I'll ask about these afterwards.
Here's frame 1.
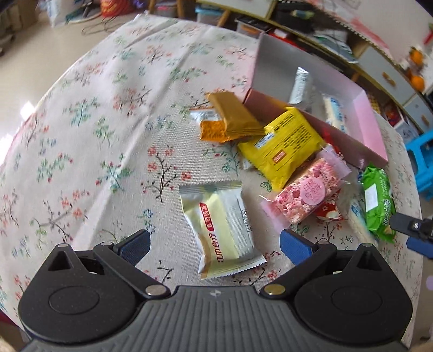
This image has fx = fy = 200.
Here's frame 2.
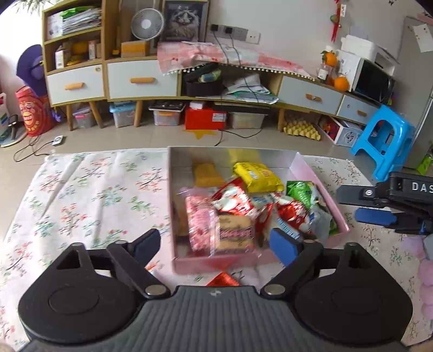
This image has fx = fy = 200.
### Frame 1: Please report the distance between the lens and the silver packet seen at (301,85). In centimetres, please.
25.7

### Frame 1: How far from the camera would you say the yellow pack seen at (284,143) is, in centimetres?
19.0

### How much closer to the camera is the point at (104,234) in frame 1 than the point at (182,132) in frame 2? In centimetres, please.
89.0

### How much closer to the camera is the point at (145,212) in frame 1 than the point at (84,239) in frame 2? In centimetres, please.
4.5

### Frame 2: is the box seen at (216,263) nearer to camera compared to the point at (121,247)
Nope.

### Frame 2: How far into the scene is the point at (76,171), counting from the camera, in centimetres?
30.7

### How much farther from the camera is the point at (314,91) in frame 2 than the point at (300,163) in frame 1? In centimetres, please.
79.7

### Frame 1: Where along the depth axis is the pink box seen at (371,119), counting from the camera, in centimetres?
28.0

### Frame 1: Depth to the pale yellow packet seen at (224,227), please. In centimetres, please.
17.0

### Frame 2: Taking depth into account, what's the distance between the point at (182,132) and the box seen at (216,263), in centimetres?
93.7

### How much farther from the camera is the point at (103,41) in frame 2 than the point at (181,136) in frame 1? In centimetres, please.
45.0

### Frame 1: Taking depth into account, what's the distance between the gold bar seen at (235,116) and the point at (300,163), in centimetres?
8.2

